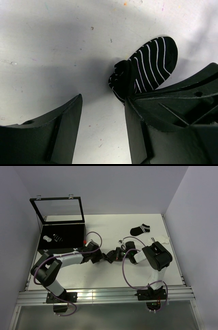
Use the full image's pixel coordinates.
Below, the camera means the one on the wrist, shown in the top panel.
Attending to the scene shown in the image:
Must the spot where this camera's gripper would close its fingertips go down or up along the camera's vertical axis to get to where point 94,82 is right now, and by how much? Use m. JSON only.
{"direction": "up", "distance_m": 0.019}

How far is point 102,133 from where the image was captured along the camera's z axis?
0.681ft

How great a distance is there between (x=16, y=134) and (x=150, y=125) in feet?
0.19

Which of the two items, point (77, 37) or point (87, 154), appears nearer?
point (77, 37)

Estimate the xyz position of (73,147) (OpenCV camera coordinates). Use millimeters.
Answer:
(-31, 57, 117)

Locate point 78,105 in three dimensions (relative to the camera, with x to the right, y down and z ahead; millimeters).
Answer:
(-29, 22, 132)

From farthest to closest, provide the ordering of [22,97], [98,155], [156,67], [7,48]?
[98,155], [156,67], [22,97], [7,48]

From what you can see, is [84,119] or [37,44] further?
[84,119]

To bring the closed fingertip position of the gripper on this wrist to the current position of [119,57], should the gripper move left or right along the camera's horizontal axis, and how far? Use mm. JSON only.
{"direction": "right", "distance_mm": 19}

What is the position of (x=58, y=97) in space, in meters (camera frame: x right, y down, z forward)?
(-0.054, 0.016, 0.143)

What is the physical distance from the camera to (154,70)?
19.4cm

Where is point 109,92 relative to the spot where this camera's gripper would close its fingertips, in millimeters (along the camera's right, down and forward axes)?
(8, -5, 30)

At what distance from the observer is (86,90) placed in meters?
0.16

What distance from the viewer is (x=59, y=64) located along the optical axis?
129 millimetres

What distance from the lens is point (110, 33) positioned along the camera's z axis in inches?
5.62

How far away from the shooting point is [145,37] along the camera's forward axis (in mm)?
169

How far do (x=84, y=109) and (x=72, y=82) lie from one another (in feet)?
0.14

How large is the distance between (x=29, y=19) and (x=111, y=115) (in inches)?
6.06

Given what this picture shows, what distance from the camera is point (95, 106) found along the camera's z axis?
17.6 centimetres

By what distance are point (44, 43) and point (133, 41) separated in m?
0.10

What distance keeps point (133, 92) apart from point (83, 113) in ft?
0.24

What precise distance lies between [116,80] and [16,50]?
10.3 centimetres

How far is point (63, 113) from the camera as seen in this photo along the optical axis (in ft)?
0.30

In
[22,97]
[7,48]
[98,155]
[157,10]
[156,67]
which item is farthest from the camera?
[98,155]

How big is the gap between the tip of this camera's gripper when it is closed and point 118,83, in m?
0.03

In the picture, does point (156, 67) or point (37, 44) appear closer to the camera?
point (37, 44)

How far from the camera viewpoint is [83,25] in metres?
0.12
